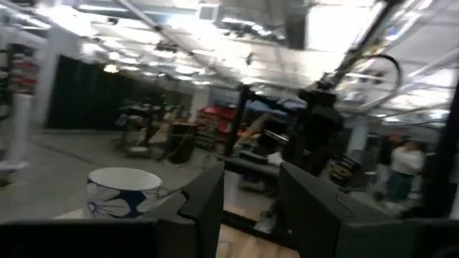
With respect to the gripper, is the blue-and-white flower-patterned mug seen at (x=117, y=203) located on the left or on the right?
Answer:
left
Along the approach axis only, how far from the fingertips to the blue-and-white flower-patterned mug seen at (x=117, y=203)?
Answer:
about 118 millimetres
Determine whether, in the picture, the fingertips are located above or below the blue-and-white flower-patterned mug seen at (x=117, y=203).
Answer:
above
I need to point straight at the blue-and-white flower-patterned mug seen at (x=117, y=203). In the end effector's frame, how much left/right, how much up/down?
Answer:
left 139 millimetres; down 109 millimetres
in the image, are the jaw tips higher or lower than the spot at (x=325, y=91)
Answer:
lower
